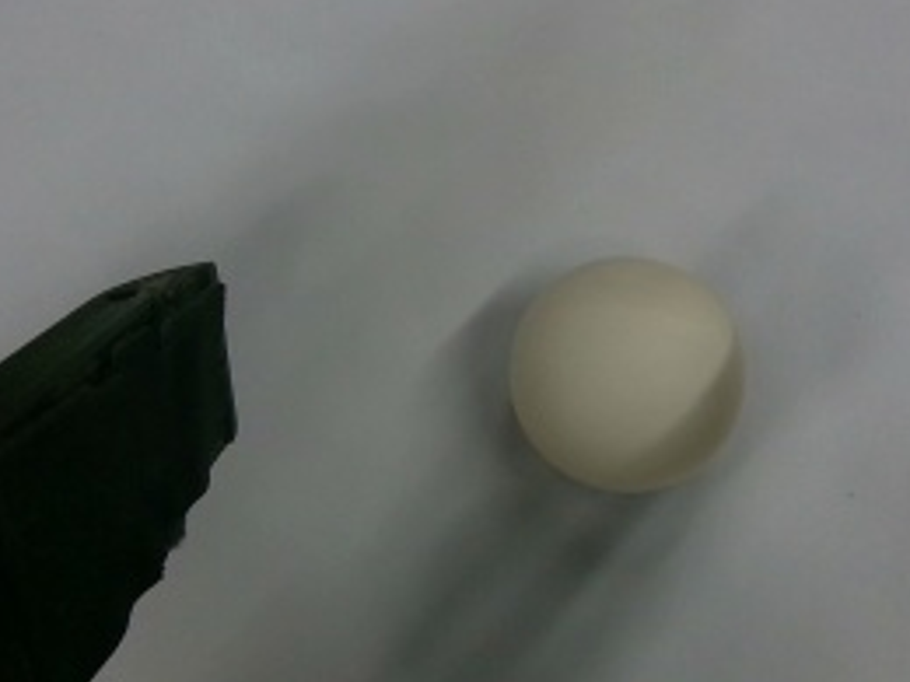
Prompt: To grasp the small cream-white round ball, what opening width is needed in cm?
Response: 4 cm

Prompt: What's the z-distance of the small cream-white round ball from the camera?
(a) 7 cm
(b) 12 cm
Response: b

